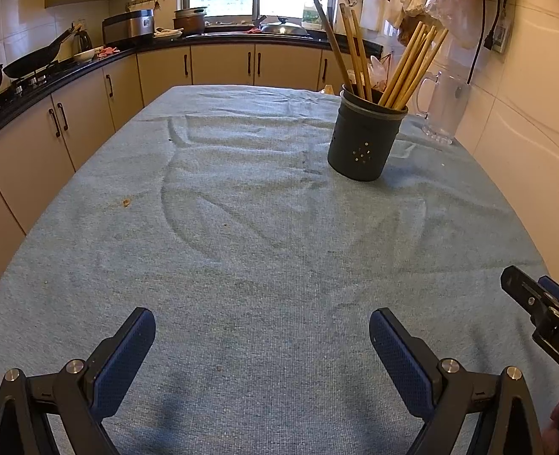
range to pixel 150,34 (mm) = 1119
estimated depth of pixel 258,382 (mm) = 137
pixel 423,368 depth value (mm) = 66
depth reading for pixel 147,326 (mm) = 96
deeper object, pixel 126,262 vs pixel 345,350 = pixel 126,262
